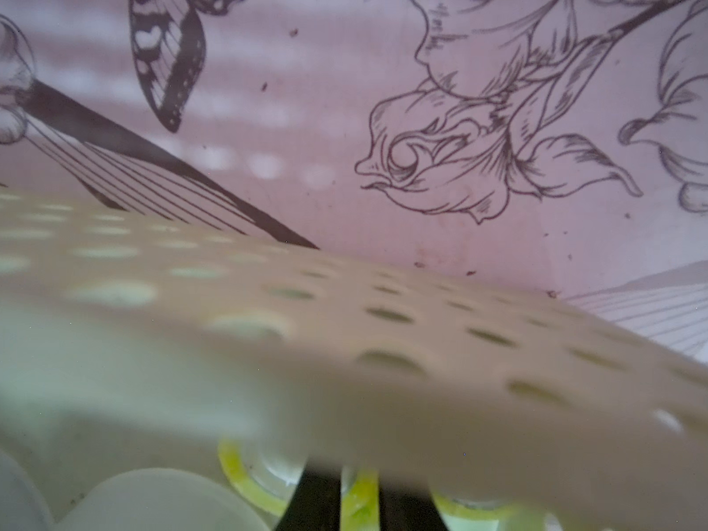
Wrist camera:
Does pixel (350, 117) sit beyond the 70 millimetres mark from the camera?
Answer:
yes
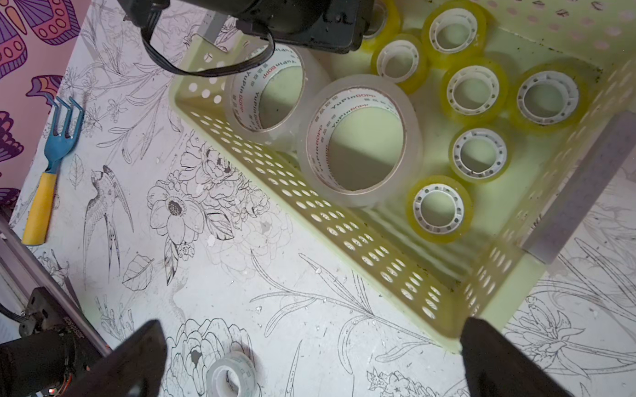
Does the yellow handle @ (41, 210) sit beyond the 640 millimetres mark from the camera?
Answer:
no
